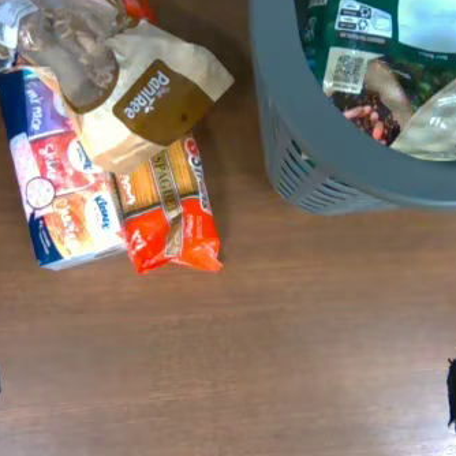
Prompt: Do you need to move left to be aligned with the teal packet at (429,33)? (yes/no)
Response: no

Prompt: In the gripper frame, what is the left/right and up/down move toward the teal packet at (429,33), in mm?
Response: 147 millimeters to the right, then 46 millimeters up

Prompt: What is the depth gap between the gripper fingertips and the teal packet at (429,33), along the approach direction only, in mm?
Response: 294 millimeters

